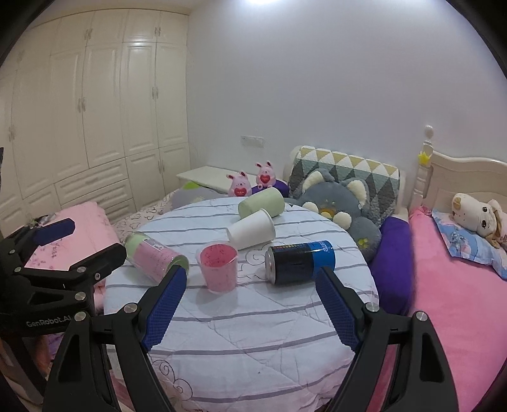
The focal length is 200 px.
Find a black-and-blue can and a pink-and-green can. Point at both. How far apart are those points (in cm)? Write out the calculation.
Black-and-blue can: pixel (299, 261), depth ≈ 29.6 cm
Pink-and-green can: pixel (155, 256), depth ≈ 29.1 cm
Offset across the image ≈ 23.3 cm
Depth offset = 29.6 - 29.1 = 0.5 cm
Total distance = √(offset across the image² + depth offset²) = √(23.3² + 0.5²) = 23.3 cm
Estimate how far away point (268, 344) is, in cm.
21.8
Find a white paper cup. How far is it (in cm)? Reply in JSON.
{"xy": [252, 229], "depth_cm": 39.0}
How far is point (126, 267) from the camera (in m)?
0.34
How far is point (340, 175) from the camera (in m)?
1.00
